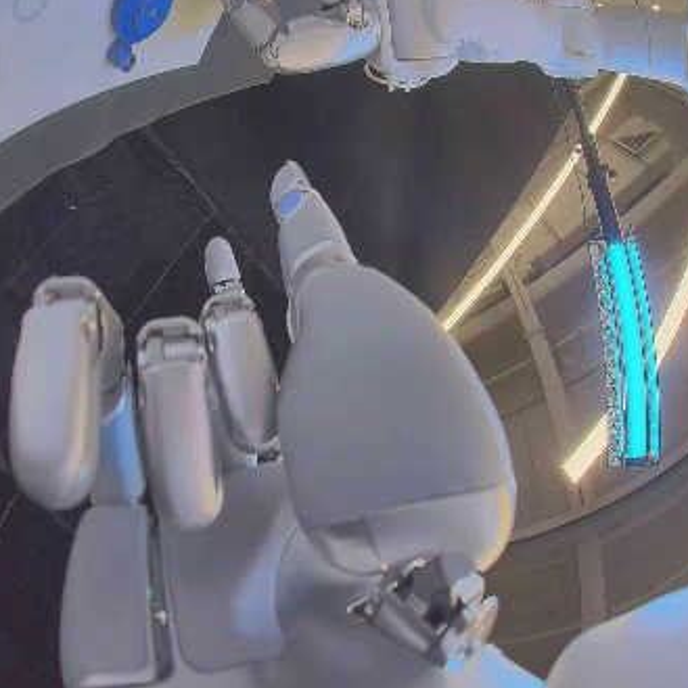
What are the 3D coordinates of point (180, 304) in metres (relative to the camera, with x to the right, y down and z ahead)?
(-0.487, -0.085, 0.749)

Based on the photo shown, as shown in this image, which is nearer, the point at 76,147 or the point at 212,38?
the point at 76,147

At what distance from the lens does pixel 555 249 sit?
265.6cm

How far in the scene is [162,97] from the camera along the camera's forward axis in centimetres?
24.7

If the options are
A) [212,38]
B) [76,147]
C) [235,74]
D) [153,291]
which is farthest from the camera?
[153,291]

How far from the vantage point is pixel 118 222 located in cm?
57.5

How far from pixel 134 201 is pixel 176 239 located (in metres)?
0.171

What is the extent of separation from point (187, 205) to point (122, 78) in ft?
2.361

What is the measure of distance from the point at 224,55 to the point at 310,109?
425mm

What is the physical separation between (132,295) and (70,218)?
0.239m

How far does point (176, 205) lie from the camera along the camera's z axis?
29.68 inches

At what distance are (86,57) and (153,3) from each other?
0.065 meters

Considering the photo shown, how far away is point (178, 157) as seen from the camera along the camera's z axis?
68.9 cm

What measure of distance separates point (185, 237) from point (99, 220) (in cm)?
29.6

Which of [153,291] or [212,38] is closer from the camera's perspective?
[212,38]

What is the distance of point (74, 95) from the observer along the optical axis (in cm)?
12.0

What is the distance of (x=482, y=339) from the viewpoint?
2.705 meters

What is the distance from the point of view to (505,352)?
244.8 cm

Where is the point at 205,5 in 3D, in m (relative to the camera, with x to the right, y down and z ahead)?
(-0.139, -0.288, 0.183)

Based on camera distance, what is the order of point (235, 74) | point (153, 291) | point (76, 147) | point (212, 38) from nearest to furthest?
point (76, 147), point (212, 38), point (235, 74), point (153, 291)

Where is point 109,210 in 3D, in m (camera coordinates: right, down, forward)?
(-0.620, -0.269, 0.541)

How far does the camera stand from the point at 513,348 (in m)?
2.386
